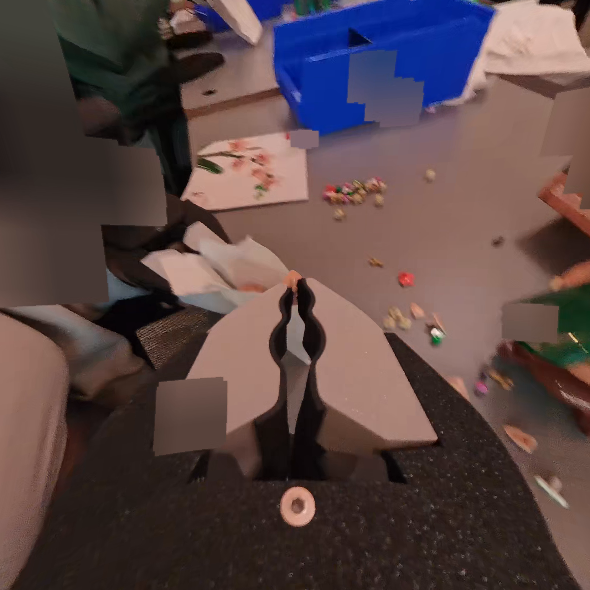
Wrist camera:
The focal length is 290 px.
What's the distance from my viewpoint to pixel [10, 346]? approximately 8.6 in
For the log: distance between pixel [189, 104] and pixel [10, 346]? approximately 23.5 in
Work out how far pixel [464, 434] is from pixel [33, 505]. approximately 10.1 in
